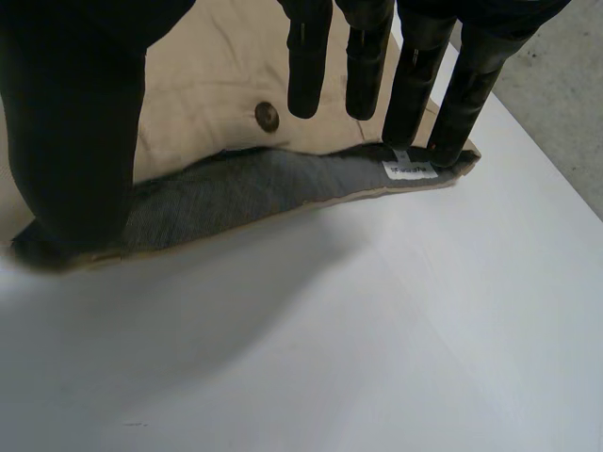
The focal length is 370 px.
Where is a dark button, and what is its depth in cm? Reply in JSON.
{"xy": [267, 115], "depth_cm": 22.5}
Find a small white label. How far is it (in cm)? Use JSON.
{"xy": [402, 169], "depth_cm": 30.3}
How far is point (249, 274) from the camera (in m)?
0.177
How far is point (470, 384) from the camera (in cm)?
22.7
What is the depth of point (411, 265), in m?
0.252
